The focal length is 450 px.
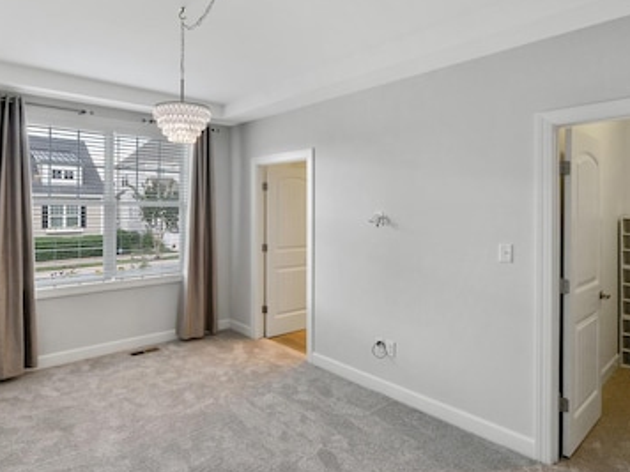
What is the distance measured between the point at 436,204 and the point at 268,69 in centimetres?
180

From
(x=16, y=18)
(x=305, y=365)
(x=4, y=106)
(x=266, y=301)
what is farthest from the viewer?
(x=266, y=301)

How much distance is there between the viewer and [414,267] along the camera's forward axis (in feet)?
11.7

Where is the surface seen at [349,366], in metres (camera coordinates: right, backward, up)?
(0.26, -4.13, -1.14)

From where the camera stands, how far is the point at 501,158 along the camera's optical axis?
3031mm

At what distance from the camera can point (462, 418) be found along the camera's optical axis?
333 centimetres

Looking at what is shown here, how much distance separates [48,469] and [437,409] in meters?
2.59

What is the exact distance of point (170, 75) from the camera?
3.76 meters

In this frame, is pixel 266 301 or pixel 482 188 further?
pixel 266 301

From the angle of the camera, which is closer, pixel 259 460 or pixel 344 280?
pixel 259 460

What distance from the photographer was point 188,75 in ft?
12.5

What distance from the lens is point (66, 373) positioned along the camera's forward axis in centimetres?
388

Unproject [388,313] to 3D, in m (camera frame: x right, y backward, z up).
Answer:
(0.55, -3.78, -0.61)

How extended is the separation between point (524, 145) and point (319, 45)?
60.8 inches

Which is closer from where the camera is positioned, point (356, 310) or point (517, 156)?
point (517, 156)

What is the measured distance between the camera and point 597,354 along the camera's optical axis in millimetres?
3500

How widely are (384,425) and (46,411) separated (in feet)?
8.10

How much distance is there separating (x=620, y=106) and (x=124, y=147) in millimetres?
4122

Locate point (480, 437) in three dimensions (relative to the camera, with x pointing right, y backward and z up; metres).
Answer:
(1.05, -3.22, -1.31)

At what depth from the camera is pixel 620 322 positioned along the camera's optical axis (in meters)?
4.77

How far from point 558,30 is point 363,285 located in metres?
2.26

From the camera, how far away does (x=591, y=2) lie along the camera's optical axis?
2.47 metres

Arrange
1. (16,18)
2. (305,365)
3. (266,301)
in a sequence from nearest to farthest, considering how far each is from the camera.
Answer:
(16,18) → (305,365) → (266,301)
